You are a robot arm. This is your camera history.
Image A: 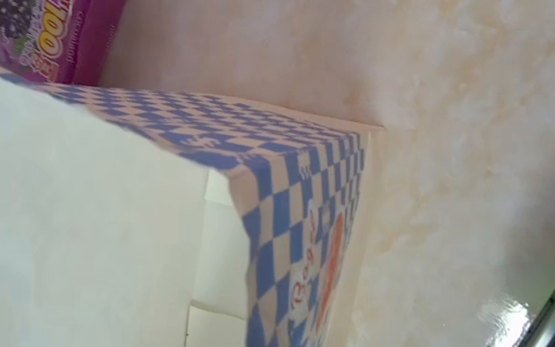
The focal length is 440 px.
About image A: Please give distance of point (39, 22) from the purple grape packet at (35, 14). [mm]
8

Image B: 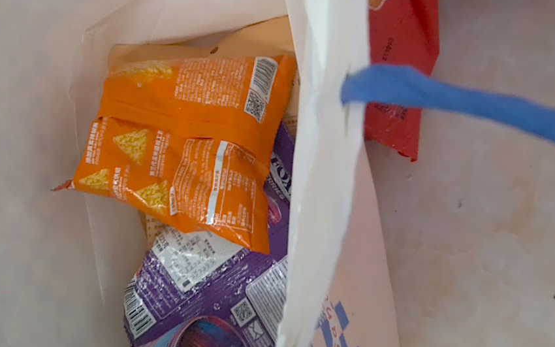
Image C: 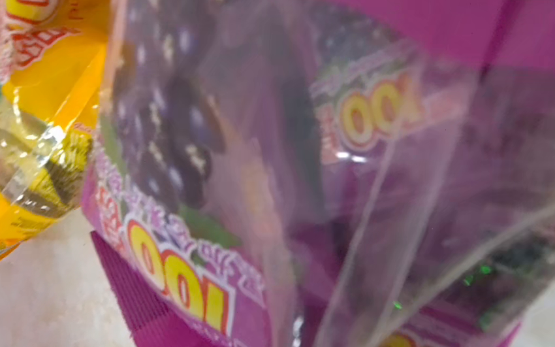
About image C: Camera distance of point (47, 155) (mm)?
180

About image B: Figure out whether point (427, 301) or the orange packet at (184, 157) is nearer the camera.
orange packet at (184, 157)

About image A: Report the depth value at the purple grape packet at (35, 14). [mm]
386

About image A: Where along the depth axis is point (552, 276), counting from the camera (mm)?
322

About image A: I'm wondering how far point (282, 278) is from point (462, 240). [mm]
253

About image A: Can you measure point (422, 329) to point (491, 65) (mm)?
199

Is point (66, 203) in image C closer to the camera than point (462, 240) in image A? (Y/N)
Y

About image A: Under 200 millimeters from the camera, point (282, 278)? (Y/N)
Y

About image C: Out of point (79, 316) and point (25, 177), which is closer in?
point (25, 177)

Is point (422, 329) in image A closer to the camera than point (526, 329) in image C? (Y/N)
N

